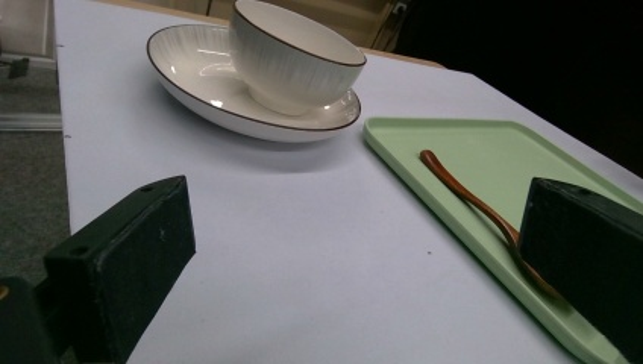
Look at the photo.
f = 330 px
[request] The spot at (x=472, y=190) or the spot at (x=163, y=163), farther from camera?
[reply] the spot at (x=472, y=190)
[request] Roughly how far is the spot at (x=360, y=81) from the spot at (x=163, y=163) in the actual scene (centimeters)?
[reply] ~32.8 centimeters
[request] Is the spot at (x=360, y=81) farther from the camera than the spot at (x=385, y=41)?
[reply] no
[request] how far is it the spot at (x=486, y=149) to the spot at (x=472, y=190)
In centimeters, please.
[reply] ~12.7 centimeters
[request] How much distance separates the camera from the spot at (x=505, y=158) (centimeters)?
[reply] ~41.7 centimeters
[request] Give an estimate of the distance between the spot at (x=454, y=58) and the spot at (x=385, y=41). In centimeters, please.
[reply] ~48.1 centimeters
